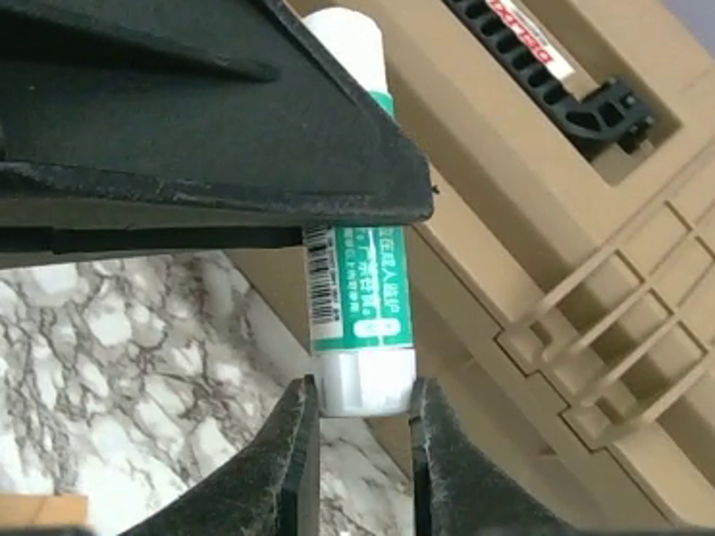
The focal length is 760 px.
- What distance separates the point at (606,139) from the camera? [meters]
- 0.317 m
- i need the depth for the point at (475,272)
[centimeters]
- 29.1 cm
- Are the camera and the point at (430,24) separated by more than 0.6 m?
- no
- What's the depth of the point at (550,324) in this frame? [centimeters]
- 28.6 cm
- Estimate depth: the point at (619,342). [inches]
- 11.0 in
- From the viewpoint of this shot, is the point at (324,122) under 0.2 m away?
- yes
